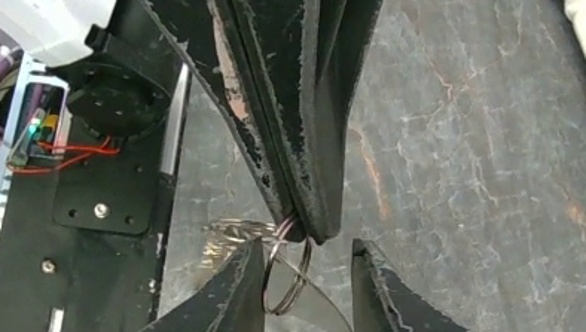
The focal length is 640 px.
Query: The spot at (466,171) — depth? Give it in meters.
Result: about 0.533 m
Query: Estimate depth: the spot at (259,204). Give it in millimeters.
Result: about 500 mm
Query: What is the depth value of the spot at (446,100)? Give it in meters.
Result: about 0.553 m
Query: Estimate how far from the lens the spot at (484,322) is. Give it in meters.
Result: about 0.494 m
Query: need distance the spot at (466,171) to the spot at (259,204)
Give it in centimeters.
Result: about 17.6 cm
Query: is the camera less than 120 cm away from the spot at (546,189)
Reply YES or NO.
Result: YES
